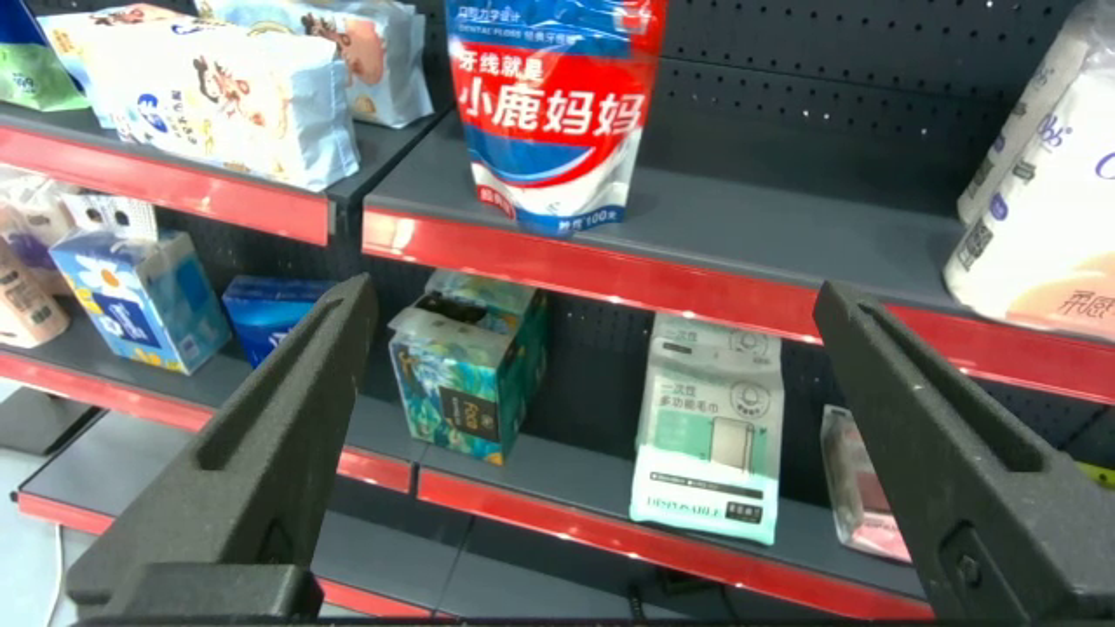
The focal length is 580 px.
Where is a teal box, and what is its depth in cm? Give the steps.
Pixel: (136, 281)
Edges: (115, 236), (182, 371)
Size in pixels = √((182 - 115)² + (371 - 236)²) = 151 px
Actual size ≈ 19.2 cm
Distance from the camera = focal length × actual size / size in pixels = 580 × 19.2 / 151 = 73.7 cm
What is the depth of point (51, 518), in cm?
109.2
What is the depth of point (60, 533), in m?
1.117
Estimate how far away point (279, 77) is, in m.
0.410
